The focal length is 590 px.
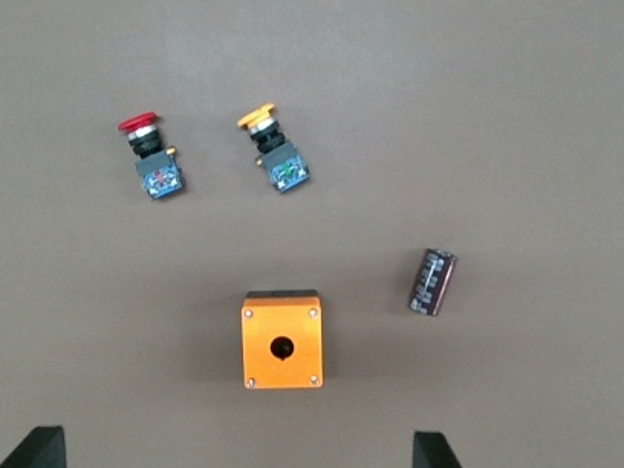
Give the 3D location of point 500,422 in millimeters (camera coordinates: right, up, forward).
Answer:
(196, -196, 624)

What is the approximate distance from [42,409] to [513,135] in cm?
55.4

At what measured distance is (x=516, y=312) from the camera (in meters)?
0.607

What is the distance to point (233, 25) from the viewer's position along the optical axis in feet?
1.821

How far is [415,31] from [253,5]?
0.508 feet

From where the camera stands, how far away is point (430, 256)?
1.889 ft

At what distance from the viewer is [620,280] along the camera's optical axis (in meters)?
0.605

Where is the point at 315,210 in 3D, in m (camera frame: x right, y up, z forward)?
(0.003, 0.023, 0.585)

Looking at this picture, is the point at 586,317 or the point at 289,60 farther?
the point at 586,317

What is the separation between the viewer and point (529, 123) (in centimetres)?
57.8

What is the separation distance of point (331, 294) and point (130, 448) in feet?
0.884

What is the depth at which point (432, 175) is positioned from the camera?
1.912 feet

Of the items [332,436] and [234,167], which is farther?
[332,436]

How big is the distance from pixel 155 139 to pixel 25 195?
14.8cm

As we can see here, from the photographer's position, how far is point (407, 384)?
615 millimetres

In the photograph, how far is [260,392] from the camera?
2.007ft

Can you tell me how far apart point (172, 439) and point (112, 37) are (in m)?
0.412

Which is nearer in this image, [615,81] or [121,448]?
[615,81]

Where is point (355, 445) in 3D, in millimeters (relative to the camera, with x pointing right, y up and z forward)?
(45, -222, 623)

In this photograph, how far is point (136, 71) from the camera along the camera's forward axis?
1.834 ft

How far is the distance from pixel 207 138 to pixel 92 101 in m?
0.117
